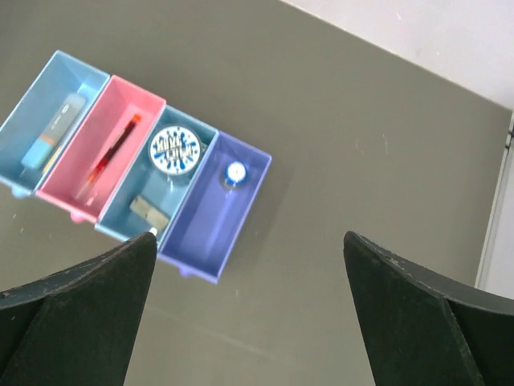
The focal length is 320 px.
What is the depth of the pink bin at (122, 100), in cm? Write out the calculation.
Physical size ≈ 17.6 cm
Opposite edges: (64, 209), (142, 89)
Size in pixels = √((142 − 64)² + (209 − 89)²) = 143 px
Distance from the camera = focal length × physical size / size in pixels = 320 × 17.6 / 143 = 39.4 cm
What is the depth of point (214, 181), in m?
0.452
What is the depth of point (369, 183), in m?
0.491
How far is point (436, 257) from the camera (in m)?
0.486
